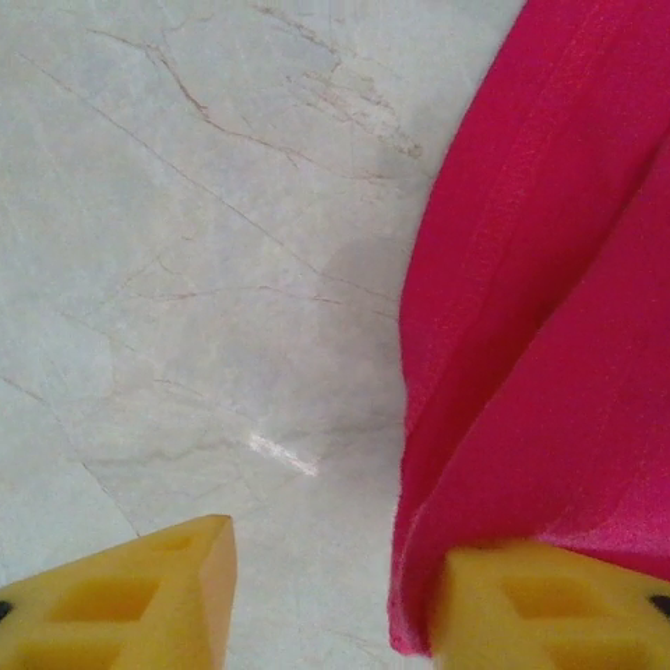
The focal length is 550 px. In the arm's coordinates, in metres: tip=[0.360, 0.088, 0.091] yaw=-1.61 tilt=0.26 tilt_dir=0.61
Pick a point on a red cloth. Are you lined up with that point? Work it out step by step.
Red cloth: pixel (589, 299)
Where the gripper would land: (364, 397)
Gap right in the picture ≈ 0.055 m
Gap up in the picture ≈ 0.034 m
Picture right, in the arm's axes = (cos(yaw), sin(yaw)) = (cos(-1.61), sin(-1.61)) = (-0.039, -0.999)
Picture up, in the arm's axes = (-sin(yaw), cos(yaw)) = (0.999, -0.039)
Move = gap right × picture right + gap up × picture up = 0.055 × (-0.039, -0.999) + 0.034 × (0.999, -0.039) = (0.032, -0.056) m
Goal = tip + move = (0.360, 0.088) + (0.032, -0.056) = (0.392, 0.032) m
Distance to move = √(0.032² + (-0.056)²) = 0.064 m
Lined up (within 0.02 m)? 0.064 ≥ 0.02, so no
